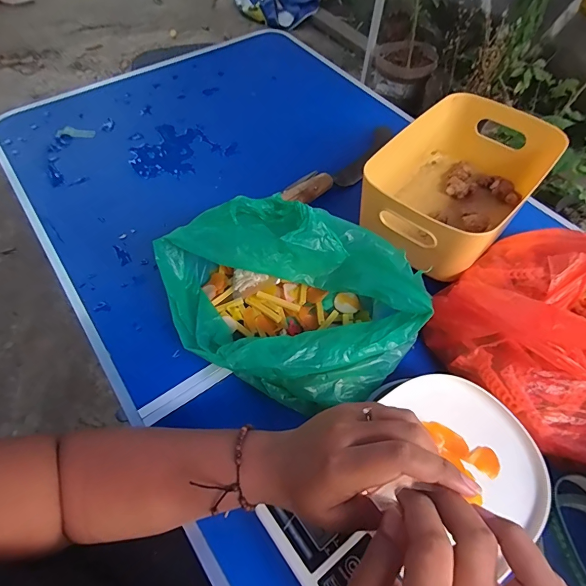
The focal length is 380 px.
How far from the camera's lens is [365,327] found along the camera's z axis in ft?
1.26

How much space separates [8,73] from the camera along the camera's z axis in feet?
5.71

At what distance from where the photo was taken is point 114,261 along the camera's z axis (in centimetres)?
48.0

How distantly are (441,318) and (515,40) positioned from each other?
130.4cm

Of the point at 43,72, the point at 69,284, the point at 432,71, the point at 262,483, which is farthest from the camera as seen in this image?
the point at 43,72

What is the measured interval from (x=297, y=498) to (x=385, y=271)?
0.742ft

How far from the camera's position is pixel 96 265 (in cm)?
47.3

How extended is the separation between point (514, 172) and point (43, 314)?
1.23 metres

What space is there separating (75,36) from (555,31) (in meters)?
2.22

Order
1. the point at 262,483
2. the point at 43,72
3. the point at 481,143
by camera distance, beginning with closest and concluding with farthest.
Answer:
1. the point at 262,483
2. the point at 481,143
3. the point at 43,72

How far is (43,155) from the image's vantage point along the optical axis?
1.922 feet

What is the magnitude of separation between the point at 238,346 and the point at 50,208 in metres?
0.38

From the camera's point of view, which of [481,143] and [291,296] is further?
[481,143]

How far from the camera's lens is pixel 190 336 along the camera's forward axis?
400 millimetres

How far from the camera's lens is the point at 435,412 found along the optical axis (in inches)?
14.00

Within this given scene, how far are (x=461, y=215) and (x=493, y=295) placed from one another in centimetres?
20.6

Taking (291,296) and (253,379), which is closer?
(253,379)

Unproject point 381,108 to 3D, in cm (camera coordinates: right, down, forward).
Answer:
(16.0, -33.7, 70.1)

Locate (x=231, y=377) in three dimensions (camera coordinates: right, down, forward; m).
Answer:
(-0.066, 0.090, 0.407)

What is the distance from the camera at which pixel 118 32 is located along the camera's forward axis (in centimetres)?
205.9

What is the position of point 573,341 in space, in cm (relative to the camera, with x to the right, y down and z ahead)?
(22.0, 3.8, 30.1)

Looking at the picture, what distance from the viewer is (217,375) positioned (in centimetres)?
40.6

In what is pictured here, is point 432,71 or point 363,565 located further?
point 432,71
